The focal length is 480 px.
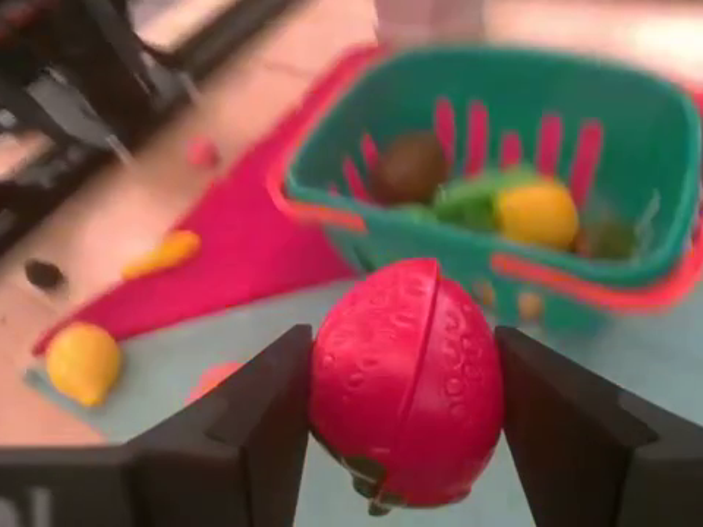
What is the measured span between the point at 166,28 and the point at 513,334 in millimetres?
691

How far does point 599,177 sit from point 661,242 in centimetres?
12.0

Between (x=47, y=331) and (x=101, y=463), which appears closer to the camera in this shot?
(x=101, y=463)

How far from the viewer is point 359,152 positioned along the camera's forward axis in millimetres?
357

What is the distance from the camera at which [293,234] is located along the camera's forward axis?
383mm

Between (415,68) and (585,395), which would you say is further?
(415,68)

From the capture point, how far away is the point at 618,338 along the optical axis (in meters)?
0.279

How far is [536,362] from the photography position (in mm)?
82

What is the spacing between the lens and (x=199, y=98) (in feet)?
1.771

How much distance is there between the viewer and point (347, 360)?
8.7cm

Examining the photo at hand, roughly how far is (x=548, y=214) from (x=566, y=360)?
0.233 metres

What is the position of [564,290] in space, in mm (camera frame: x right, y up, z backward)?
(94, -12, -206)

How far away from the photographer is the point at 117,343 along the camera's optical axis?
0.355 m

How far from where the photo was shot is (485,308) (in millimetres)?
276

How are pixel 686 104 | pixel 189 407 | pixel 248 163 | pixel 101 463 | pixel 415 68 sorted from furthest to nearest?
pixel 248 163, pixel 415 68, pixel 686 104, pixel 189 407, pixel 101 463

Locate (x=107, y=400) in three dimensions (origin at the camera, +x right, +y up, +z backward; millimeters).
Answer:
(-167, -94, -331)

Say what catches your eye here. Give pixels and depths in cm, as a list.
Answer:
- red strawberry [406, 382]: 8.2 cm

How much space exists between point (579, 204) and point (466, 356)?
29.1cm
